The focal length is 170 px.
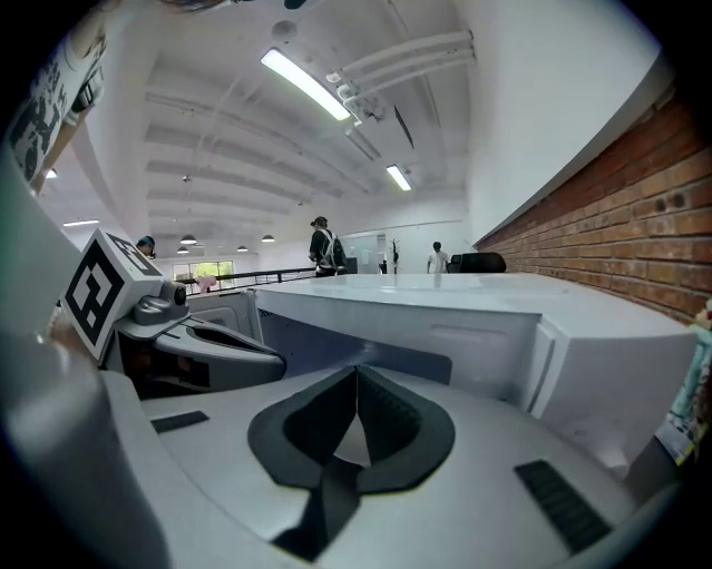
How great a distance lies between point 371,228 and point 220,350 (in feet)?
17.52

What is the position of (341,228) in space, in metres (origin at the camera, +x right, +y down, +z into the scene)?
(-0.497, -1.905, 5.556)

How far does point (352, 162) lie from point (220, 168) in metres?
3.17

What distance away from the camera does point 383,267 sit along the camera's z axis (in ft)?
16.49

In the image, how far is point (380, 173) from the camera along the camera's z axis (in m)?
4.00

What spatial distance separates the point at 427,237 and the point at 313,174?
358.1 cm

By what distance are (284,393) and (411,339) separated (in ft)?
0.27

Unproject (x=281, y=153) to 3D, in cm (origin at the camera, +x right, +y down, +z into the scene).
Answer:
(-161.8, -283.5, 290.3)

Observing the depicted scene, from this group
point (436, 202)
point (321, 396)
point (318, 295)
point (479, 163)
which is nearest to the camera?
point (321, 396)

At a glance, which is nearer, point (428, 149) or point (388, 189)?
point (428, 149)

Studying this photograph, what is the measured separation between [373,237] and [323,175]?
2324 mm

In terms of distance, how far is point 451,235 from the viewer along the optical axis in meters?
4.07

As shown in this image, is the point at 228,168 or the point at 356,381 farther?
the point at 228,168

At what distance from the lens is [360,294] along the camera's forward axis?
14.5 centimetres

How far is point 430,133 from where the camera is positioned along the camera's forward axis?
6.806 ft

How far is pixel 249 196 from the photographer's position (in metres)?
4.35

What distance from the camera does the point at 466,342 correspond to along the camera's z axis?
0.08 meters

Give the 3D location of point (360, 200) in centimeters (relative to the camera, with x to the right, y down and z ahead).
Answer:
(14.2, -273.5, 514.8)

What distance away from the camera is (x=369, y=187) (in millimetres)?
4803

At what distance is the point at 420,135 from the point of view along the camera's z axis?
2.18 metres

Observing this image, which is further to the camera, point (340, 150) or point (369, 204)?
point (369, 204)

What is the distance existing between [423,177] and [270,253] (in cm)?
541.8

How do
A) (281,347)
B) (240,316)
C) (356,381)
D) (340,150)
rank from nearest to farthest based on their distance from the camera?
(356,381) < (240,316) < (281,347) < (340,150)
